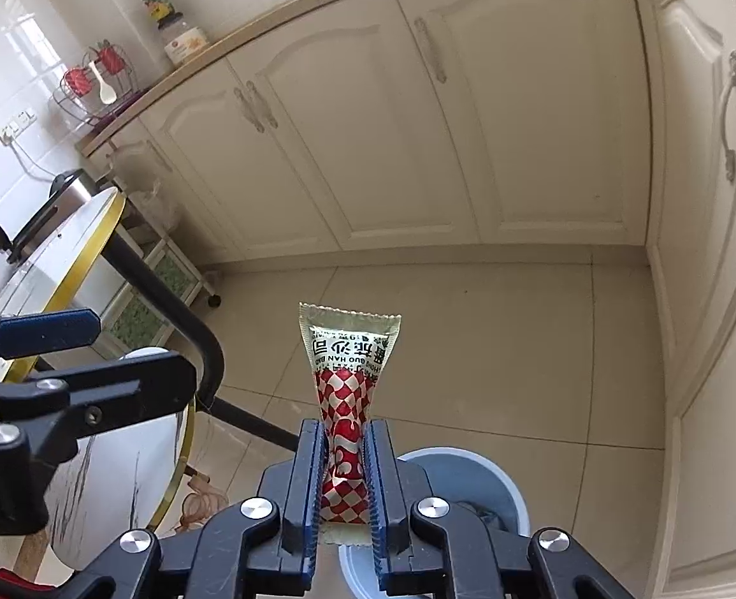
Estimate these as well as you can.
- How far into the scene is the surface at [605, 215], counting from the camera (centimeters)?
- It's 72.7 centimeters away.
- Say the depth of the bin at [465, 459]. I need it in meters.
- 0.463 meters, roughly.
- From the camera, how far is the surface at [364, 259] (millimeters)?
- About 1139 millimeters.
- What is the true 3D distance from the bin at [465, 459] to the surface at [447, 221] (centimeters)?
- They're about 60.2 centimeters apart.
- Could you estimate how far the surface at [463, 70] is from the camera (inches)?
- About 23.9 inches from the camera.
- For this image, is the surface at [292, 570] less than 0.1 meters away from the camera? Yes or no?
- yes
